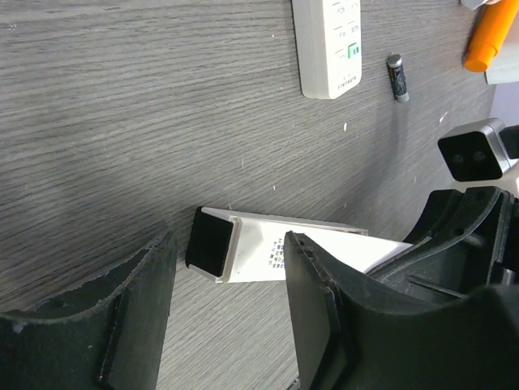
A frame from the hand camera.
Q1. For this image, determine the depth of the small blackish battery at 394,61. Answer in mm. Number only.
A1. 263

Q2. Left or right of the gripper: the small blackish battery at 394,61?
A2. right

